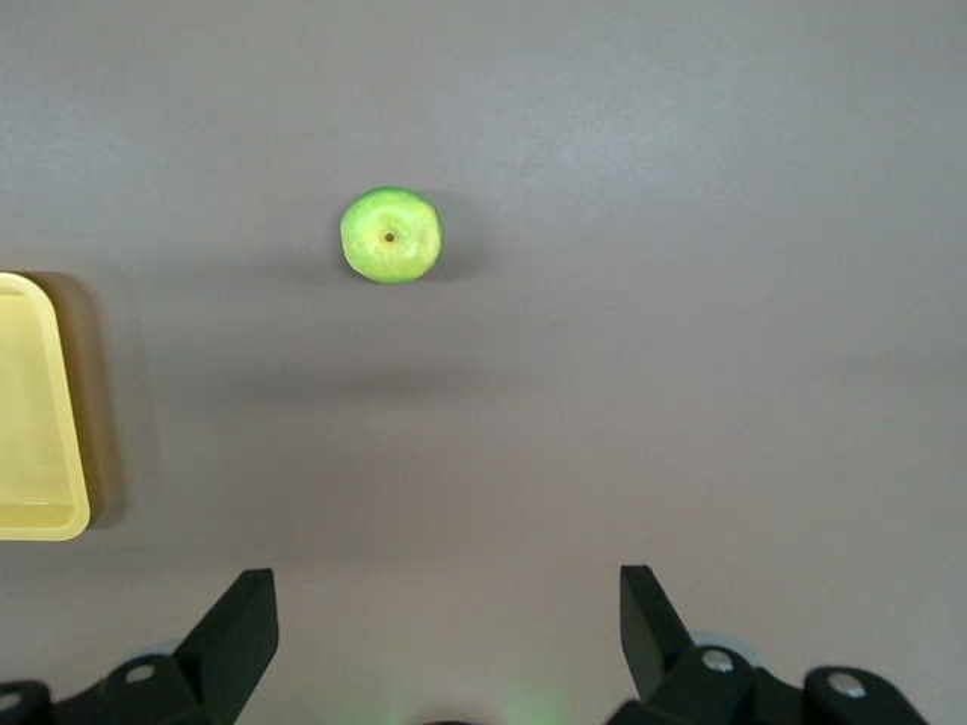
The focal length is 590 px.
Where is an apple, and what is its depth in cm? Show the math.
Position in the image: (390, 230)
Endpoints: (342, 235), (441, 235)
Size in the image = 441 - 342 = 99 px
True size ≈ 7.8 cm
Distance from the camera = focal length · true size / size in the image = 590 · 7.8 / 99 = 46.5 cm
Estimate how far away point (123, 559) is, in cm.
61.2
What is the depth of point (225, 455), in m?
0.577
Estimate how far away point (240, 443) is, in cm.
57.3
